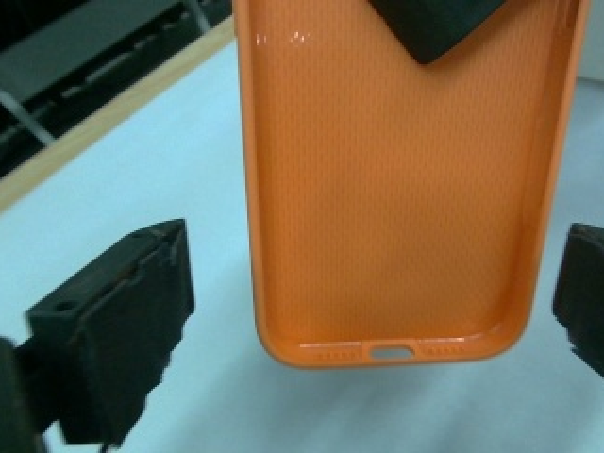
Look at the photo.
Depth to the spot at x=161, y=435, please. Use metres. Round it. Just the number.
0.20
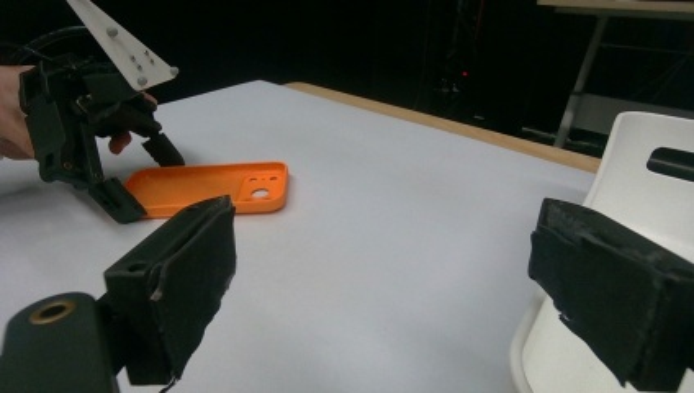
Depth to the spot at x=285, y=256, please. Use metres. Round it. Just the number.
0.26
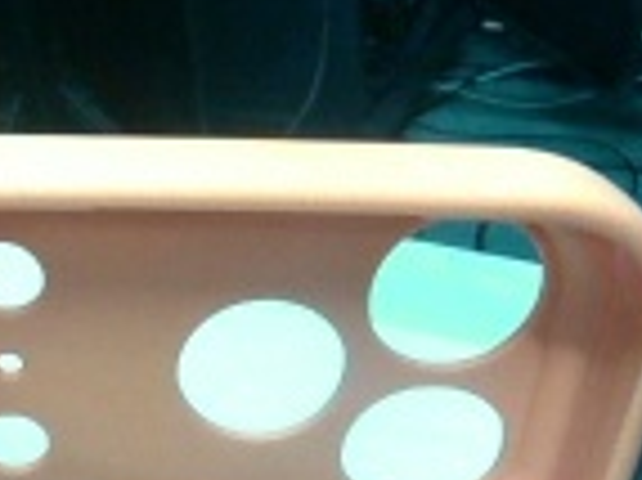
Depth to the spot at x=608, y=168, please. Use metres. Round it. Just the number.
1.80
